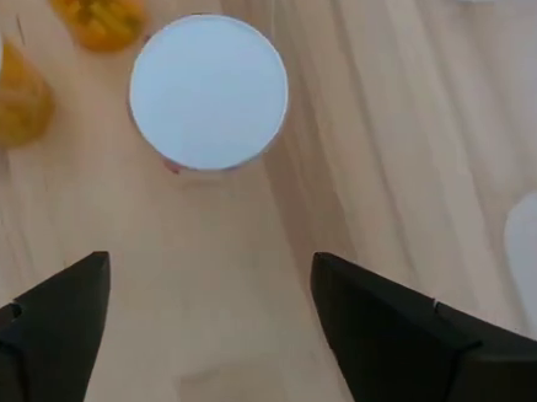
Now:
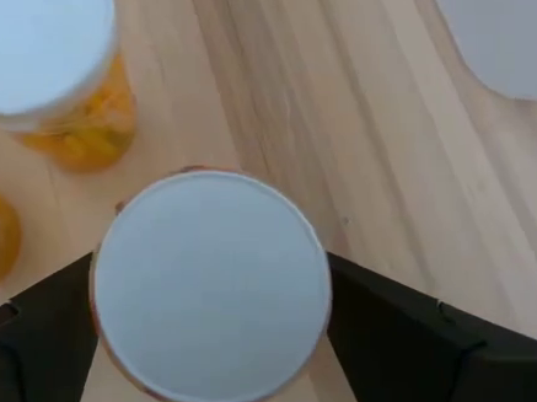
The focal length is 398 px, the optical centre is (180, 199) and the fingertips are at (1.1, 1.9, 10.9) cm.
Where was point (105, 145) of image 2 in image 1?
[122, 29]
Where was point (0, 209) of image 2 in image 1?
[38, 79]
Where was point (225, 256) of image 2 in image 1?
[220, 75]
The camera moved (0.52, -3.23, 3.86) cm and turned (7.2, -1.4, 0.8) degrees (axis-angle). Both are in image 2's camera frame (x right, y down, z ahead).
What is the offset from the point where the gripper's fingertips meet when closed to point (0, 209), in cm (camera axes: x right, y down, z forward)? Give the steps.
Same point in image 1: (38, 79)
Lens distortion: small
Without the rotation = (38, 79) rotated by (-7.2, 1.4, -0.8) degrees = (52, 134)
Disparity in y = 134 - 209 = -75 px
Pixels from centre = 134 - 199 = -65 px
Depth = (focal length · move down - pixels from centre · move ahead) / disparity = (398 · (-3.23) - (-65) · 3.86) / (-75) = (-1285.54 - (-250.9)) / (-75) = -1034.64 / (-75) = 13.8 cm
Right of the camera = (x - centre x) · depth / focal length = (0 - 180) · 13.8 / 398 = -6.2 cm
Down from the camera = (y - centre y) · depth / focal length = (209 - 199) · 13.8 / 398 = 0.3 cm
Offset = (right, down, depth) - fingertips = (-6.2, 0.3, 13.8) - (1.1, 1.9, 10.9) = (-7.3, -1.6, 2.9) cm
Between the fingers? no
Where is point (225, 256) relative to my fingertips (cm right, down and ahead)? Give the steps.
Same point in image 1: (220, 75)
Lens distortion: small
Without the rotation = (220, 75) rotated by (-7.2, 1.4, -0.8) degrees = (227, 127)
Disparity in y = 127 - 256 = -129 px
Pixels from centre = 127 - 199 = -72 px
Depth = (focal length · move down - pixels from centre · move ahead) / disparity = (398 · (-3.23) - (-72) · 3.86) / (-129) = (-1285.54 - (-277.92)) / (-129) = -1007.62 / (-129) = 7.8 cm
Right of the camera = (x - centre x) · depth / focal length = (225 - 180) · 7.8 / 398 = 0.9 cm
Down from the camera = (y - centre y) · depth / focal length = (256 - 199) · 7.8 / 398 = 1.1 cm
Offset = (right, down, depth) - fingertips = (0.9, 1.1, 7.8) - (1.1, 1.9, 10.9) = (-0.2, -0.8, -3.1) cm
Between the fingers? maybe
